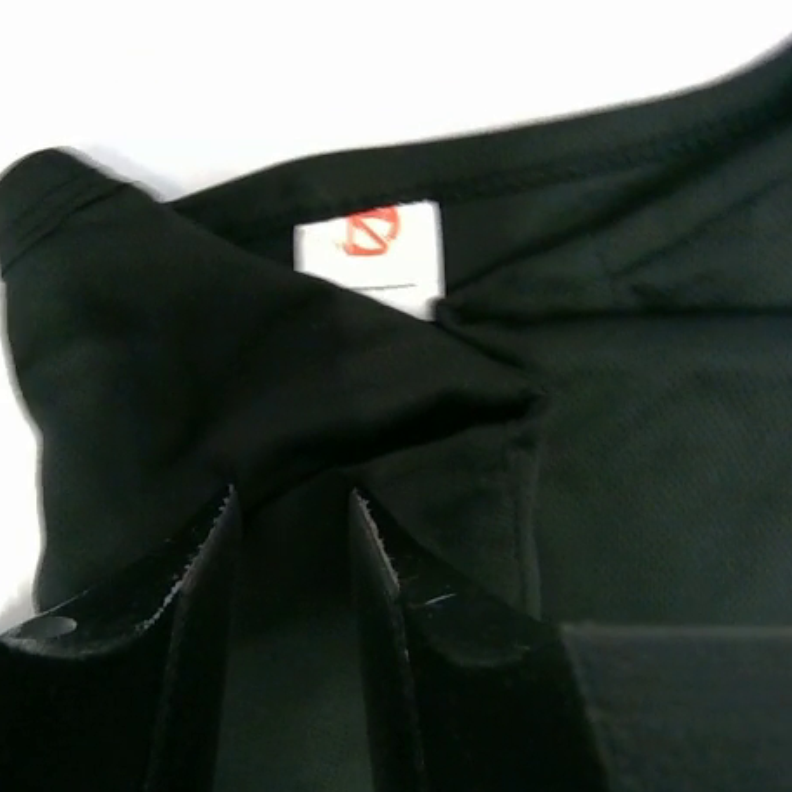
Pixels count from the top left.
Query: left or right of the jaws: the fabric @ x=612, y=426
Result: Right
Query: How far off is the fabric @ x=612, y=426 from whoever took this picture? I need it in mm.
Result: 141 mm
